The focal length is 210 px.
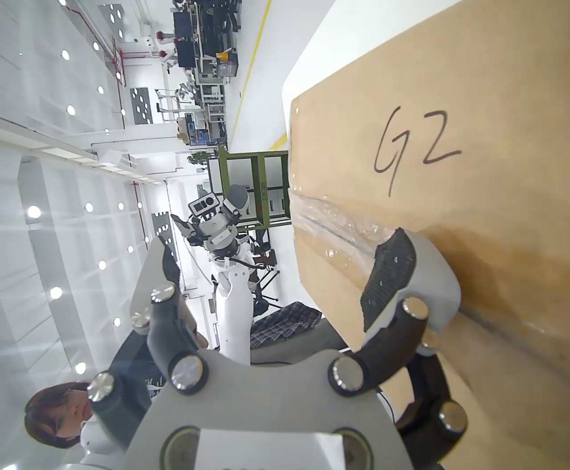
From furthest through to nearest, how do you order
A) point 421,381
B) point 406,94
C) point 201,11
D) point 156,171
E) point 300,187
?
point 156,171 > point 201,11 > point 300,187 > point 406,94 > point 421,381

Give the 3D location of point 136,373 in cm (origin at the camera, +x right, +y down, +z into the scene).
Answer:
(-4.7, 4.8, 6.8)

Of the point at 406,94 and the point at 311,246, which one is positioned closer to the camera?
the point at 406,94

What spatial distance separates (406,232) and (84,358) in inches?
237.22

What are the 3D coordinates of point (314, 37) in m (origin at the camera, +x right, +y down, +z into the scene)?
(0.080, -0.403, 0.422)

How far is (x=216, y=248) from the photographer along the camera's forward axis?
425mm

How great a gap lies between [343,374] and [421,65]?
121 millimetres

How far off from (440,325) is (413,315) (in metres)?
0.016

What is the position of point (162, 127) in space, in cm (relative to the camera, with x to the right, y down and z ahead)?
(-277.1, -243.9, 504.4)

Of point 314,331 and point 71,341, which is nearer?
point 314,331

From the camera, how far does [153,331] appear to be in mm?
69

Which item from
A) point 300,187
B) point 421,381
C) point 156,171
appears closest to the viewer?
point 421,381

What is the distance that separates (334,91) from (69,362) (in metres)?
5.923

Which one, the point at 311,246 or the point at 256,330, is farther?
the point at 256,330

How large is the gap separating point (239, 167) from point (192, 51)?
320.7cm

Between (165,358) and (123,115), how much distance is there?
756.9 cm

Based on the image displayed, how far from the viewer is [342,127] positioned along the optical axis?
0.472ft

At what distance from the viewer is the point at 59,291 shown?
3.768 meters

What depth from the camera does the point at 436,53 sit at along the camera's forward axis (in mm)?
77

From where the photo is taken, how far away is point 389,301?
74 mm

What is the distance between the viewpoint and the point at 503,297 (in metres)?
0.069

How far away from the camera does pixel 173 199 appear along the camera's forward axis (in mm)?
5995

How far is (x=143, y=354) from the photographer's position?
0.073 meters
